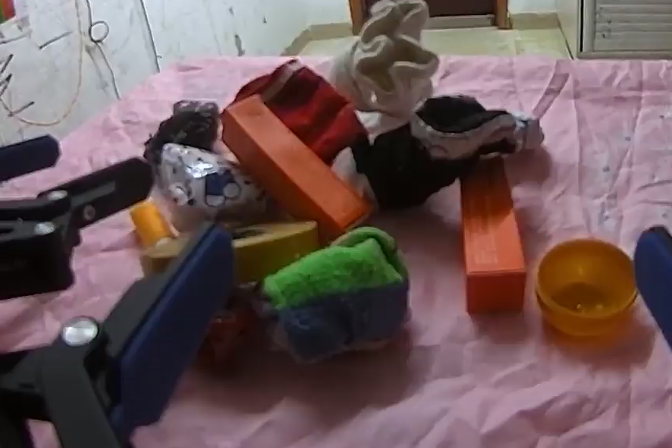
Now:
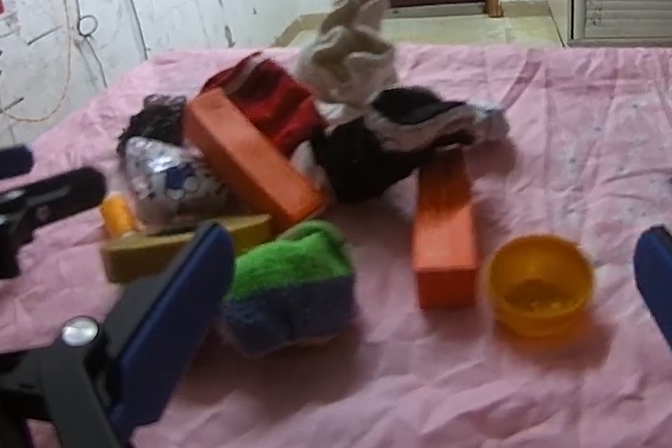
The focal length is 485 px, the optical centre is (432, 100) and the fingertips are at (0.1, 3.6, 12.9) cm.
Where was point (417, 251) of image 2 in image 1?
[467, 256]
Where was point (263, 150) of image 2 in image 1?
[304, 157]
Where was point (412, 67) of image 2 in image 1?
[442, 77]
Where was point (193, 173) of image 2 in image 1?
[233, 179]
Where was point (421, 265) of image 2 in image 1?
[472, 270]
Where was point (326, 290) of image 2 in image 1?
[382, 295]
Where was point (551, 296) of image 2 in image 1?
[595, 298]
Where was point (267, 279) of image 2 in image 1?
[324, 285]
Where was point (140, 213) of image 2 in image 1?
[176, 219]
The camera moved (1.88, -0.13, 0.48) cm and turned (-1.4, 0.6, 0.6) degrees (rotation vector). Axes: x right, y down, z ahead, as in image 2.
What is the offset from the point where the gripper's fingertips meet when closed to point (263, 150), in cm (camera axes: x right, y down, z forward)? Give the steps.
Same point in image 1: (304, 157)
Lens distortion: too large to triangulate
Estimated depth ≈ 23.0 cm
Right of the camera ≈ -8.4 cm
Down from the camera ≈ 2.5 cm
From the fingertips = (right, down, depth) − fingertips = (-8.4, 2.5, 23.0) − (0.1, 3.6, 12.9) = (-8.5, -1.1, 10.1) cm
Between the fingers? no
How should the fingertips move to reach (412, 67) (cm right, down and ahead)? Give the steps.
Same point in image 1: (442, 77)
Lens distortion: small
With the camera's turn undone = (442, 77) rotated by (1.4, -0.6, -0.6) degrees = (437, 65)
Disparity in x = 437 − 412 = 25 px
Pixels from centre = 437 − 432 = 5 px
Depth = (focal length × move right − pixels from centre × move ahead) / disparity = (485 × 1.88 − 5 × 0.48) / 25 = (911.8 − 2.4) / 25 = 909.4 / 25 = 36.4 cm
Right of the camera = (x − centre x) × depth / focal length = (412 − 432) × 36.4 / 485 = -1.5 cm
Down from the camera = (y − centre y) × depth / focal length = (67 − 100) × 36.4 / 485 = -2.5 cm
From the fingertips = (right, down, depth) − fingertips = (-1.5, -2.5, 36.4) − (0.1, 3.6, 12.9) = (-1.6, -6.1, 23.5) cm
Between the fingers? no
